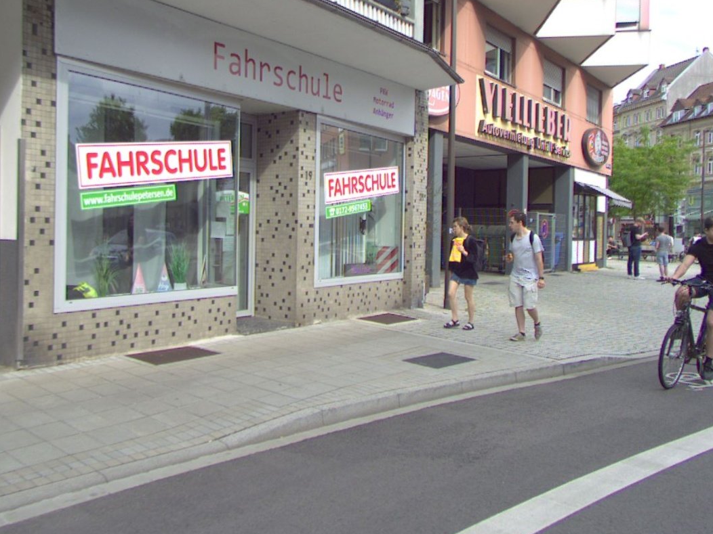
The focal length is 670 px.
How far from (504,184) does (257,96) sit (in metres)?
18.3

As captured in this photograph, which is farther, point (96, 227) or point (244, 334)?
point (244, 334)

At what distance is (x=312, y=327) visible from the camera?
30.4ft

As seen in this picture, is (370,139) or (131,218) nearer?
(131,218)

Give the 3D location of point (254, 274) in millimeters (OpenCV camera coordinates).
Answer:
(-1506, 112, 9776)

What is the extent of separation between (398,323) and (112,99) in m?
5.19

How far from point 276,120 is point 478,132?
29.2 feet

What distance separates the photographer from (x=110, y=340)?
6.81m

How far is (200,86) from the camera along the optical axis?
7.73 m

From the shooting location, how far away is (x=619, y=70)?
25.7 meters

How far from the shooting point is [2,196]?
5.82m

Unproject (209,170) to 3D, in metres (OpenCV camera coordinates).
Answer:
(-1.79, -1.13, 8.02)

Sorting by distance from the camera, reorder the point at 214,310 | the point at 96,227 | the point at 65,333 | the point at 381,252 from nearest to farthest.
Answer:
the point at 65,333, the point at 96,227, the point at 214,310, the point at 381,252

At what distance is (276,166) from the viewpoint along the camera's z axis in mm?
9544

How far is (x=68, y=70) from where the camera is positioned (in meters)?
6.18

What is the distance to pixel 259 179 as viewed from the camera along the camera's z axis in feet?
31.9

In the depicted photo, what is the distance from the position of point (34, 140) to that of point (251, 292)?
4.32 metres

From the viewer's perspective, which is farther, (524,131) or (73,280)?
(524,131)

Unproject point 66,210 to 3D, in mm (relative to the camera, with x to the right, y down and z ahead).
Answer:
(-2831, -528, 6249)

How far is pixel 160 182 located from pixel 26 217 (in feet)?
8.32

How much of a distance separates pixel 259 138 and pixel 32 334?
468 centimetres

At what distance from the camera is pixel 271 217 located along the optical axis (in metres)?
9.62

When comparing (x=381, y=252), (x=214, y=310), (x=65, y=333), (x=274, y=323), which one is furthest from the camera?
(x=381, y=252)
